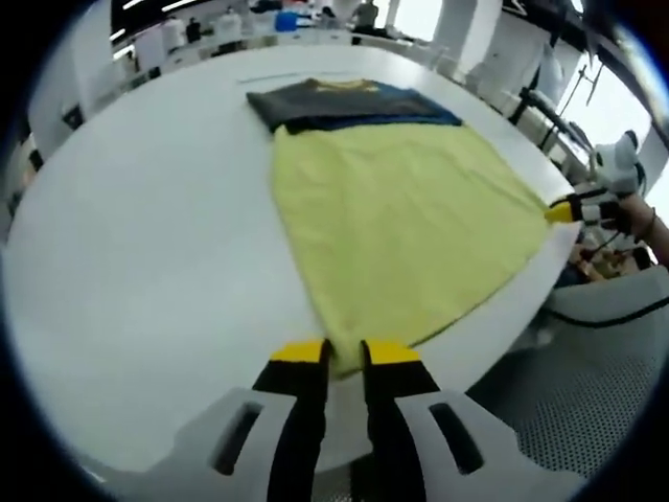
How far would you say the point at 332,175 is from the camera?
7.60 inches

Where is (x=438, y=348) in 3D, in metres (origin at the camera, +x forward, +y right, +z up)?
(0.124, 0.063, -0.068)

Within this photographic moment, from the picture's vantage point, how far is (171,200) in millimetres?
159

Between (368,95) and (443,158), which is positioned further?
(368,95)

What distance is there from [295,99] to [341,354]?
0.325m

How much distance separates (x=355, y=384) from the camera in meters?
0.109

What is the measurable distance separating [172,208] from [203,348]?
12.7 centimetres

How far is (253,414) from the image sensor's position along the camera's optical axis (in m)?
0.052

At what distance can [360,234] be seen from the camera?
16.3 centimetres

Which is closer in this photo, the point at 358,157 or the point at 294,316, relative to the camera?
the point at 294,316

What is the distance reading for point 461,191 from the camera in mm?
211

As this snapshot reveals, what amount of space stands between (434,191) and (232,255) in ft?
0.616

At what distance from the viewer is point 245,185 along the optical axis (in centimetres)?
17.7

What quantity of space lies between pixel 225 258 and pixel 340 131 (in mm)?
191

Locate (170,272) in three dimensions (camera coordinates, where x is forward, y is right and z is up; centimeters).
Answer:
(12.6, -12.6, -2.1)

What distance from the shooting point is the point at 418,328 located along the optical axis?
13.0cm

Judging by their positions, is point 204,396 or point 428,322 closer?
point 204,396
